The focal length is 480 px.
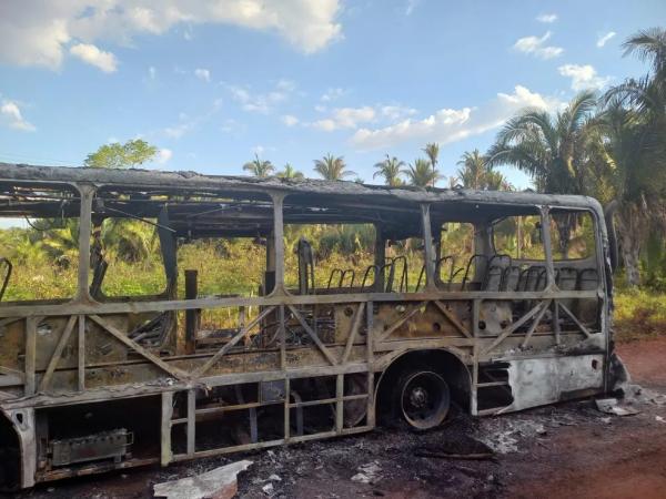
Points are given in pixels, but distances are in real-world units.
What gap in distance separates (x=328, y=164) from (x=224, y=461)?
2841cm

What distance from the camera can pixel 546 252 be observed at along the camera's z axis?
5871 millimetres

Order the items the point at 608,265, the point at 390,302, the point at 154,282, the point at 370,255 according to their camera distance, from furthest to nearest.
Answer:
the point at 370,255, the point at 154,282, the point at 608,265, the point at 390,302

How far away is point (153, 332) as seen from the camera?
4.78 meters

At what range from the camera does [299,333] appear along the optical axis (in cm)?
577

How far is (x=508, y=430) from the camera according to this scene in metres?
5.34

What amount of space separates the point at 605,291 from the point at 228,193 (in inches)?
191

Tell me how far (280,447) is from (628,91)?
15327 mm

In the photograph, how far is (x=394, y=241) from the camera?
744 centimetres

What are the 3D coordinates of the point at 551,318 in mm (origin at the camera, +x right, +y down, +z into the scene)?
(2723, 866, 6004)

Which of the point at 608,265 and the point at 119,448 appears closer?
the point at 119,448

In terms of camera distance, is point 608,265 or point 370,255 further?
point 370,255

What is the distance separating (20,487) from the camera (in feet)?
12.2

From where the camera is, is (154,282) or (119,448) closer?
(119,448)

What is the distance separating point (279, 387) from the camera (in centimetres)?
458

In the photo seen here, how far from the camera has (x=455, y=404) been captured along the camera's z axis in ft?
18.2

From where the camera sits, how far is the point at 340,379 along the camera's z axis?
189 inches

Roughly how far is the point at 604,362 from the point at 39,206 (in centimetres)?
686

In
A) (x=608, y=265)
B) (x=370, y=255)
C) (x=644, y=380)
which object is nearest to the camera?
(x=608, y=265)

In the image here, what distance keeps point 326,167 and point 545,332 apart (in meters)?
26.8

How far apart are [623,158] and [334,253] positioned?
1240 cm

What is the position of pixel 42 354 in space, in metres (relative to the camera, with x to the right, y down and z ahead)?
(-2.30, 0.83, 3.82)

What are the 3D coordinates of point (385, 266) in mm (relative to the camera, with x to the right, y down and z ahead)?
(675, 220, 6152)
